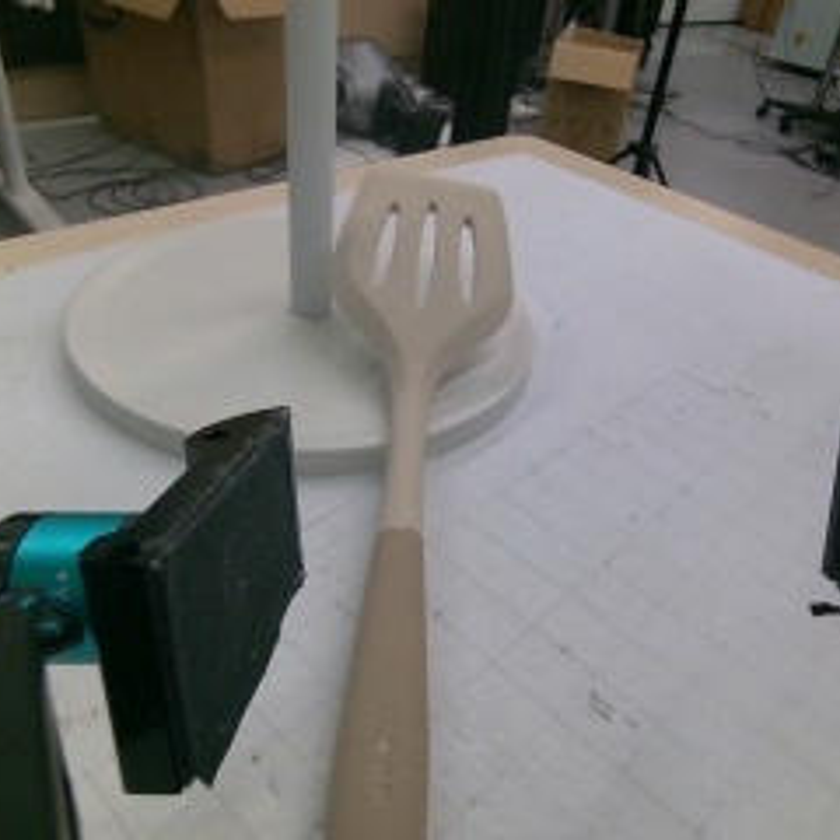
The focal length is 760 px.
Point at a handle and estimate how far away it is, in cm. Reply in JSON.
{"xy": [379, 775], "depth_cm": 17.7}
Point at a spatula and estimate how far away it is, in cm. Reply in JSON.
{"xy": [421, 222], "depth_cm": 33.4}
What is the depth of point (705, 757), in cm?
21.1
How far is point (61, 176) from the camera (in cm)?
194.1
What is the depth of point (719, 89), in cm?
368.8
